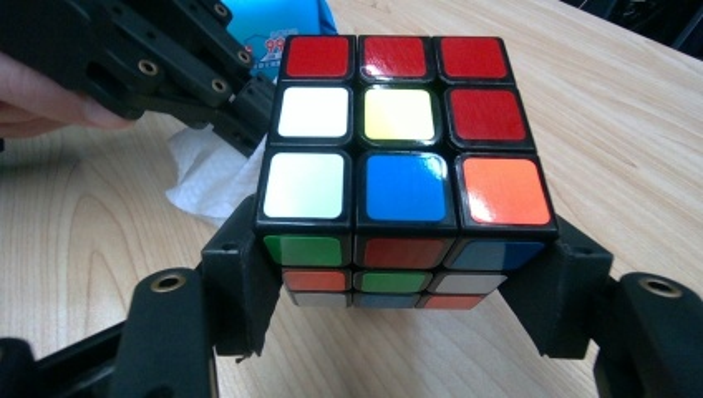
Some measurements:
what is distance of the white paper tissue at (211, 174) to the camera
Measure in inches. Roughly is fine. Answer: 6 inches
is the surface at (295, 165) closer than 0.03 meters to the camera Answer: Nope
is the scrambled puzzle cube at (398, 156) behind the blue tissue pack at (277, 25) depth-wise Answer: Nope
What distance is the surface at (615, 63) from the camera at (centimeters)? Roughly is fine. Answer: 30 centimeters
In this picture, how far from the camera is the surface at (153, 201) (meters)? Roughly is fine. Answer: 0.18 meters
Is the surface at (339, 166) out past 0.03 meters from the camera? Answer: Yep
